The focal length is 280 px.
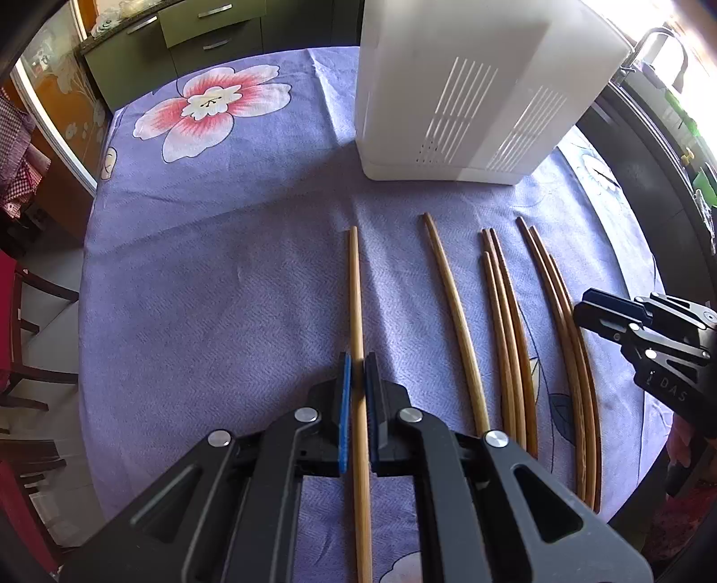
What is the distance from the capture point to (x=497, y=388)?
0.437ft

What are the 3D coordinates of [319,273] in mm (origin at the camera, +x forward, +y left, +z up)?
(143, 19, 11)

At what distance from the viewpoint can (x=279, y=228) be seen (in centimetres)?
15.0

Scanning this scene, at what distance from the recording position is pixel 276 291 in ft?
0.454

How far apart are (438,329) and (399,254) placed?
0.046 m

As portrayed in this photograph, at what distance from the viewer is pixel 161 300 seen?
12.9cm

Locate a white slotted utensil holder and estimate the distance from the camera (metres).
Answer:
(475,90), 0.096 metres

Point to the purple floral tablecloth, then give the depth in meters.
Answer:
(224, 278), 0.137 meters

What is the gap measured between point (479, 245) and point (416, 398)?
10.1cm

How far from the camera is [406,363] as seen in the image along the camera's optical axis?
13.3cm

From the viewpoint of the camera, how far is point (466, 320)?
144 millimetres

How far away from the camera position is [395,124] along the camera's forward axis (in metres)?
0.120

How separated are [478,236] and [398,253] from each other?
5.8cm

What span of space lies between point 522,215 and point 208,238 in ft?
0.710

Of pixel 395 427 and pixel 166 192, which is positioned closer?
pixel 395 427

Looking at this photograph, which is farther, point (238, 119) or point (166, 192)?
point (238, 119)

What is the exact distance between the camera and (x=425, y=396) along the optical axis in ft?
0.422

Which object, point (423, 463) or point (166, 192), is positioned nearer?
point (423, 463)

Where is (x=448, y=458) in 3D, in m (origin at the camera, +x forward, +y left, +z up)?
(0.060, -0.024, -0.043)
